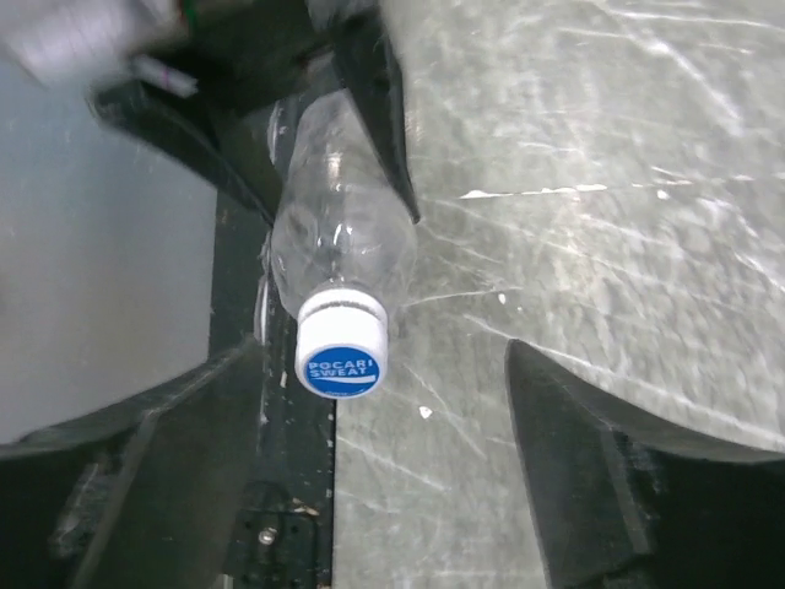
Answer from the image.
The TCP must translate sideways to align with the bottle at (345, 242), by 1.6 cm left.
